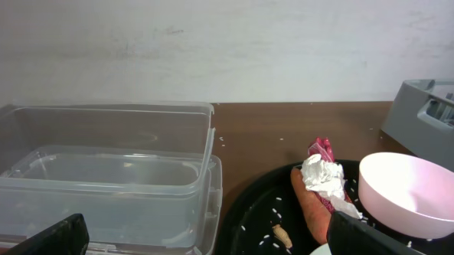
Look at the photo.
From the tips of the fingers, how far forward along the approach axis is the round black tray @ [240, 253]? It's 11.3 centimeters.
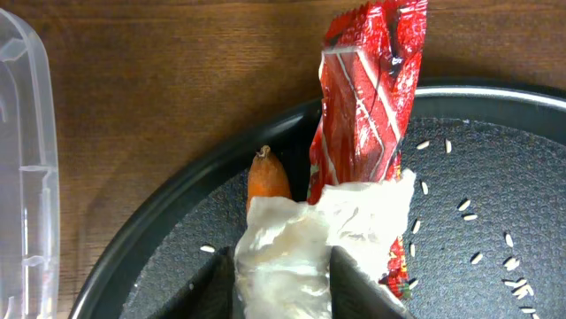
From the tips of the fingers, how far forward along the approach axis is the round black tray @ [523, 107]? It's 5.3 centimeters.
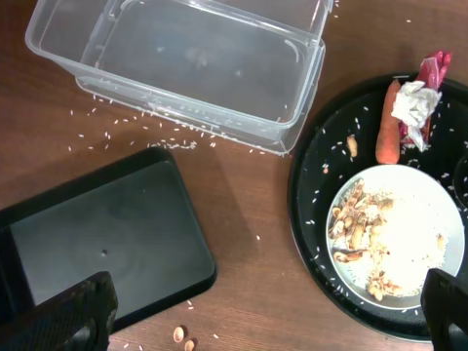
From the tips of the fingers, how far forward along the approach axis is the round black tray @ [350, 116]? It's 37.4 centimeters.
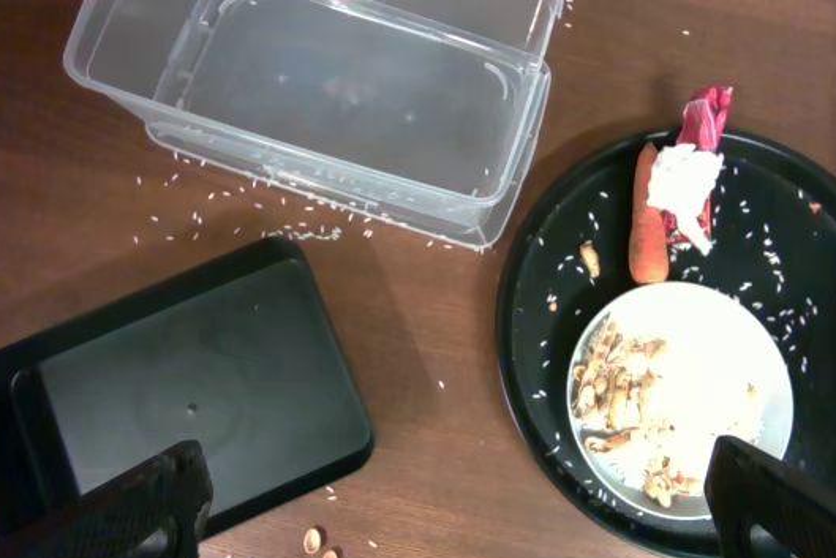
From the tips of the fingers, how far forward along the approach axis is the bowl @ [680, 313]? It's 30.6 centimeters.
